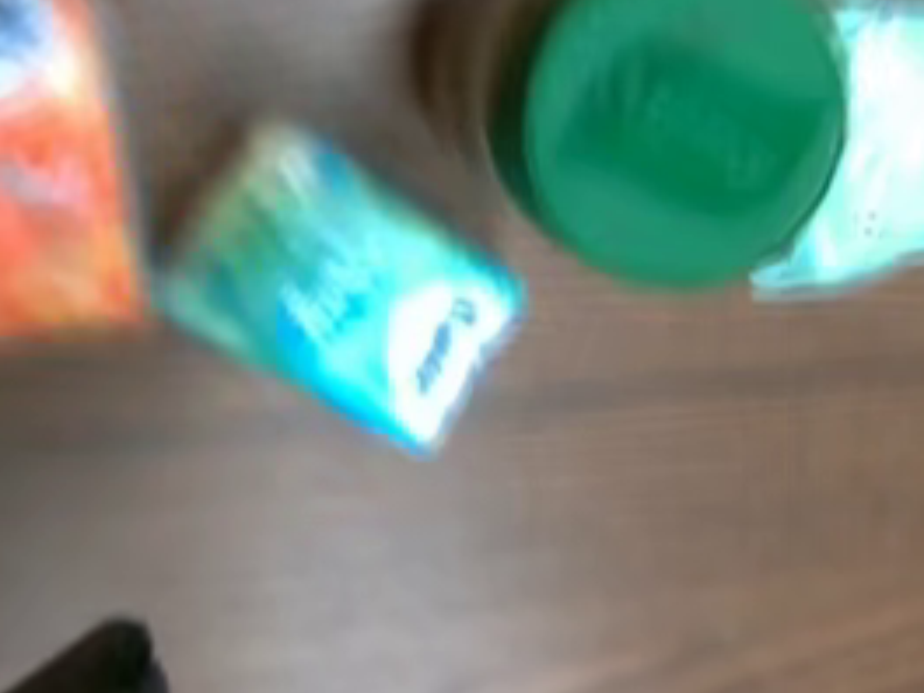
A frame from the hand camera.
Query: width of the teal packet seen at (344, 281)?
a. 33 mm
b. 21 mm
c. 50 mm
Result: c. 50 mm
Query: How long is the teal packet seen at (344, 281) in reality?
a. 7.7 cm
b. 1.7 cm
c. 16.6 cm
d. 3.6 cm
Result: a. 7.7 cm
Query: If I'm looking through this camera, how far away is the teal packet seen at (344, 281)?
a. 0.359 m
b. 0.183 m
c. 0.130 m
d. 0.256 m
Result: d. 0.256 m
